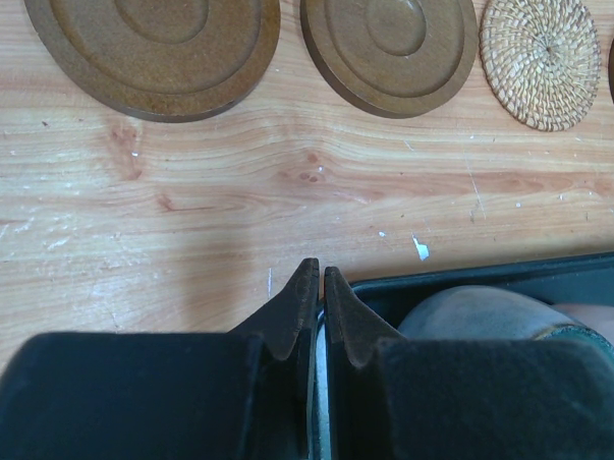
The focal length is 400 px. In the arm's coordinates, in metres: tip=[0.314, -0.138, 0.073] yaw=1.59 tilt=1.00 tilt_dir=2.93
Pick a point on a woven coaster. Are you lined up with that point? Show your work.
Woven coaster: pixel (541, 51)
Where the gripper would land, going straight down: (281, 268)
Gap right in the image ≈ 0.171 m
Gap up in the image ≈ 0.148 m
Image right, in the arm's axes = (cos(yaw), sin(yaw)) = (cos(1.59), sin(1.59)) = (-0.019, 1.000)
Image up, in the arm's axes = (-sin(yaw), cos(yaw)) = (-1.000, -0.019)
Move = gap right × image right + gap up × image up = 0.171 × (-0.019, 1.000) + 0.148 × (-1.000, -0.019) = (-0.151, 0.168) m
Goal = tip + move = (0.314, -0.138) + (-0.151, 0.168) = (0.163, 0.030) m
Length of the move = √((-0.151)² + 0.168²) = 0.226 m
Lined up (within 0.02 m)? 0.226 ≥ 0.02, so no
